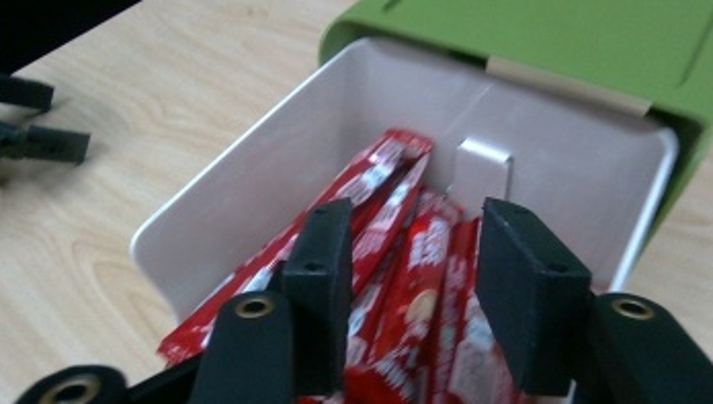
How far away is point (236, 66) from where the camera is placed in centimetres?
41.2

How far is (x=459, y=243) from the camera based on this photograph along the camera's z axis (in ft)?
0.643

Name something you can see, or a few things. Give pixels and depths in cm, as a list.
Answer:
- red sachets (410, 300): 15.9 cm

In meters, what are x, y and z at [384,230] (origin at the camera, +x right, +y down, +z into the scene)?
(0.012, 0.012, 0.185)

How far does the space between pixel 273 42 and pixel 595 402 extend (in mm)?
424

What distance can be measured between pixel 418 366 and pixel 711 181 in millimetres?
240

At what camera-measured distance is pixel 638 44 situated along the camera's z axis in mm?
158

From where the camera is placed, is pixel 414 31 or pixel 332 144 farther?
pixel 332 144

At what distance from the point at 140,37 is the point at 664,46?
46.8 centimetres

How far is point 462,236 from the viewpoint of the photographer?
0.200 meters

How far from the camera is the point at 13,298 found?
0.903 feet

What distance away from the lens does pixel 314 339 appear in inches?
2.99

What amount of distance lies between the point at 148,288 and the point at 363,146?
0.155 metres

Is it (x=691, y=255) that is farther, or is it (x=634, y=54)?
(x=691, y=255)

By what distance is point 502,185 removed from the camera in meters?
0.202

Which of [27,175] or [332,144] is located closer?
[332,144]

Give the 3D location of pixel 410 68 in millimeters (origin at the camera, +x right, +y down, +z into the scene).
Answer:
(23, -56, 190)

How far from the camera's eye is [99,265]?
28.3cm
